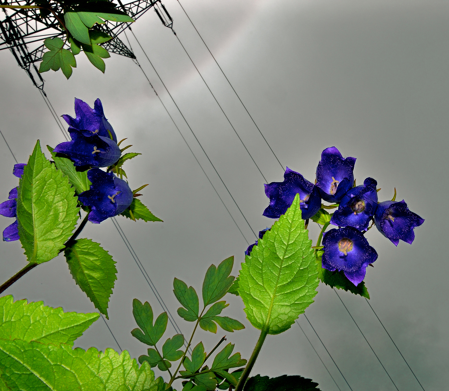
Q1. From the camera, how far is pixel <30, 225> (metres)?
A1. 0.276 m

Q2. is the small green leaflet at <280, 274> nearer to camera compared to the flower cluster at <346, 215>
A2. yep

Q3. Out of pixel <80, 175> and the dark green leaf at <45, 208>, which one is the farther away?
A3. pixel <80, 175>

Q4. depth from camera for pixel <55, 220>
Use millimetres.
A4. 280 mm

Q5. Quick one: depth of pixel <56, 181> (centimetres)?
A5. 27.3 cm

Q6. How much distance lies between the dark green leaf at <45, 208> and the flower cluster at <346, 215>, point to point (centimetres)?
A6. 18.4 cm

